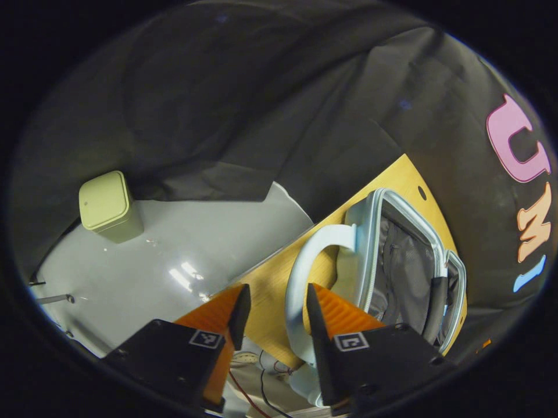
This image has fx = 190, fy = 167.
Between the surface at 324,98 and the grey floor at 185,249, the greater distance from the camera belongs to the grey floor at 185,249.
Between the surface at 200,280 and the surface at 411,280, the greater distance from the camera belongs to the surface at 200,280.
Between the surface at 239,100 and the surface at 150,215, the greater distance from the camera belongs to the surface at 150,215.
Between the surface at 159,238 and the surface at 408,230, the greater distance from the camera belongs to the surface at 159,238.
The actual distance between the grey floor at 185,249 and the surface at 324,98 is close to 88.9 centimetres.
